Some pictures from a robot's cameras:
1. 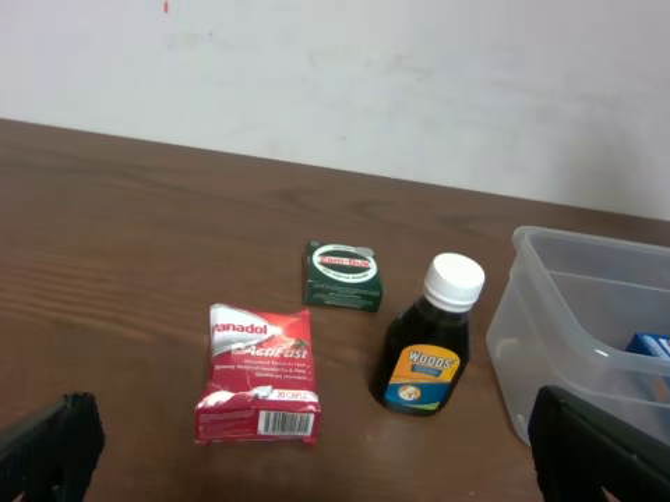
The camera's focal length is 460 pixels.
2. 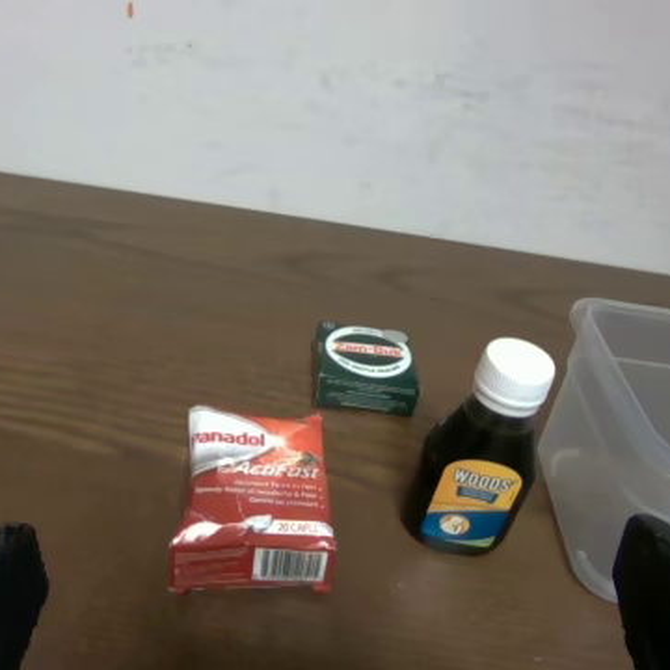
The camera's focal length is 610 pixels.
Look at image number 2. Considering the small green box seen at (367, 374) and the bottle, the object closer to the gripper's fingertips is the bottle.
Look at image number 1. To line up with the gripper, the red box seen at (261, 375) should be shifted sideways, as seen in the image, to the right.
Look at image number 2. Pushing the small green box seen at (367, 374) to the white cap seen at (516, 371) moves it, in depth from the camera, closer
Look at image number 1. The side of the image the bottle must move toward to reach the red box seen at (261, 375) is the left.
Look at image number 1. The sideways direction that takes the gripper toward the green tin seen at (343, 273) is right.
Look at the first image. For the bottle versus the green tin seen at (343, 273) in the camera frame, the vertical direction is down.
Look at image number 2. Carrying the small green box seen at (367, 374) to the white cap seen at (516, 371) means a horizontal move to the right in the frame.
